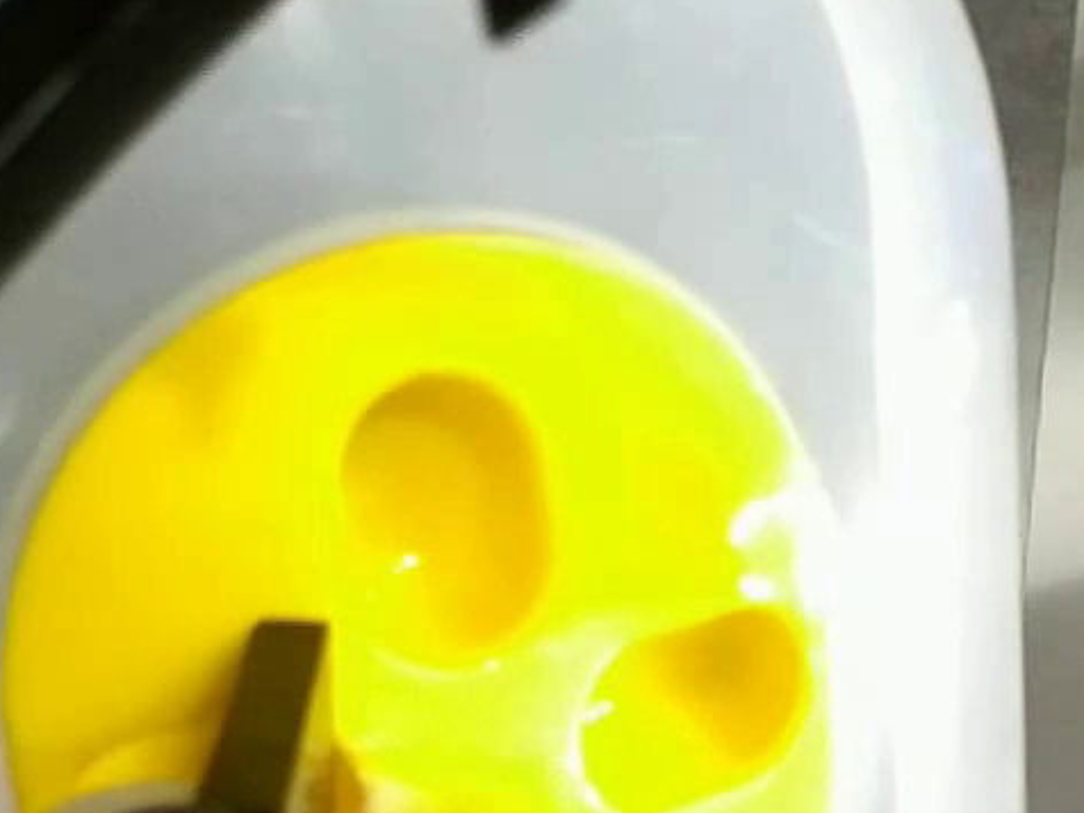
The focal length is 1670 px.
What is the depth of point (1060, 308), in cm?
135.9
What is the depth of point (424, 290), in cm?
17.4
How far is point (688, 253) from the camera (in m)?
0.27
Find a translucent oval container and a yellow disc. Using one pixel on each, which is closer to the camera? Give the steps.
Translucent oval container: pixel (734, 124), depth ~ 27.3 cm
Yellow disc: pixel (449, 454), depth ~ 17.9 cm
Comparison: 17.9 < 27.3
Closer to the camera: yellow disc
